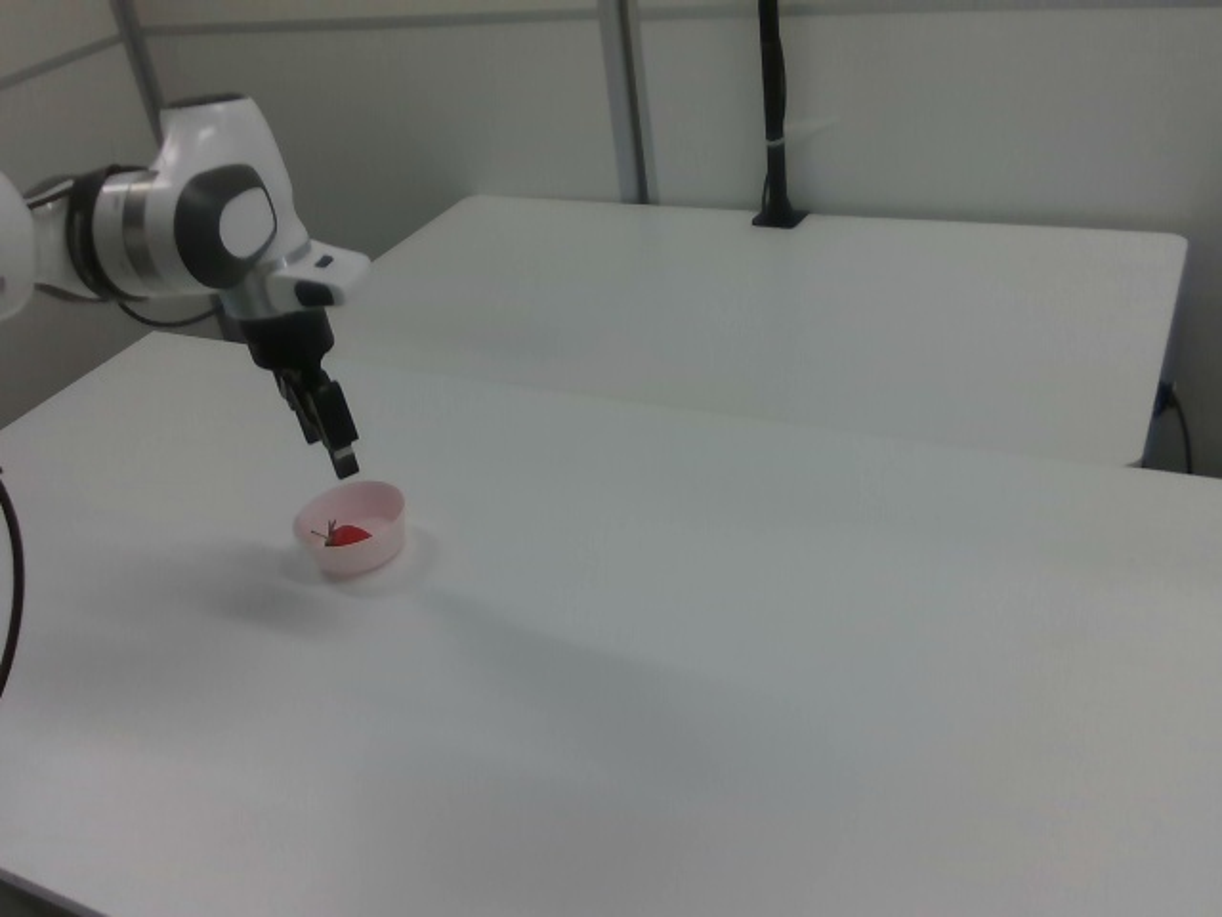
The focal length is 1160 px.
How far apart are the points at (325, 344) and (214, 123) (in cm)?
21.8
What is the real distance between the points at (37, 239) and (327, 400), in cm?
34.6
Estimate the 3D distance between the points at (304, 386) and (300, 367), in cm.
1.8
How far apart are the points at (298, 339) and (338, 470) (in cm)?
13.4
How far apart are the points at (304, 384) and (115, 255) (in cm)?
21.0
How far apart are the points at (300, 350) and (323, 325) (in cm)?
3.3
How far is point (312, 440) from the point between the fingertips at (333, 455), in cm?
4.3
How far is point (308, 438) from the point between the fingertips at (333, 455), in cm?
4.4
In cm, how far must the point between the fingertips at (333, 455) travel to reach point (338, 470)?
4.9
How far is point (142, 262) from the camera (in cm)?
88.0
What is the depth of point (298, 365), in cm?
103.7
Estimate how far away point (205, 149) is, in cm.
90.3
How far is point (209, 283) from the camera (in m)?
0.895
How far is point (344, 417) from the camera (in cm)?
104.2
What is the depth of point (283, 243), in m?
0.983
